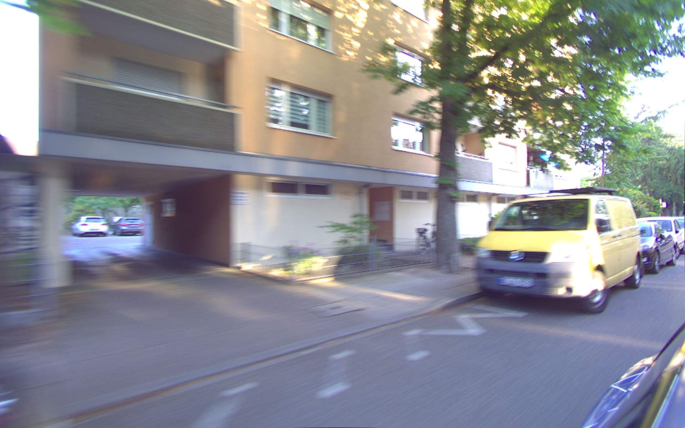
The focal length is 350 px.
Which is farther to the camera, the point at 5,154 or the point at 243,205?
the point at 243,205

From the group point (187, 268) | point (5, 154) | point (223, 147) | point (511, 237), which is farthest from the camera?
point (187, 268)

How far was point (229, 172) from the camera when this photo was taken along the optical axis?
9.77 m

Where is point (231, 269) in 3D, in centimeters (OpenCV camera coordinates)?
(-277, 148, 918)

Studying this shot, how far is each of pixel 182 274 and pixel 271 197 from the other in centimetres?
313

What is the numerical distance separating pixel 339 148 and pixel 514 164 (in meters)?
13.5

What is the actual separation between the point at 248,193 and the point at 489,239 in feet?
20.8

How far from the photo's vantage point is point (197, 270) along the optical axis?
8.92 meters

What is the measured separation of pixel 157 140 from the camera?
303 inches

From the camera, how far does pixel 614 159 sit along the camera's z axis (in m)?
26.3

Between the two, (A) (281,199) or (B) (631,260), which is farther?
(A) (281,199)

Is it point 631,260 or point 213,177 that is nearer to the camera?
point 631,260

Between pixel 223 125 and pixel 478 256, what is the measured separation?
6.69 m

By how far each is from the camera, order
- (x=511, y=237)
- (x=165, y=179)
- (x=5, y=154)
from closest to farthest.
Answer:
(x=511, y=237), (x=5, y=154), (x=165, y=179)

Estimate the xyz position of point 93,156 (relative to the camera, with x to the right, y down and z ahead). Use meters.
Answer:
(-4.81, -1.02, 6.98)

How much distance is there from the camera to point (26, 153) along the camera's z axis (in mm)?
7054

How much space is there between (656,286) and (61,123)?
12.7 metres

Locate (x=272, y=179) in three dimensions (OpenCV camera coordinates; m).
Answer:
(-1.94, -0.86, 10.54)

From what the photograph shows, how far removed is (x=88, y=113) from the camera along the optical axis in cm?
719

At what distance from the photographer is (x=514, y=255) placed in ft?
19.5

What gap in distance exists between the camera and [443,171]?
9451 millimetres

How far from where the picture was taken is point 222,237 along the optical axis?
33.6 ft

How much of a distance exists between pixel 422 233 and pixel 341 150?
13.6 ft
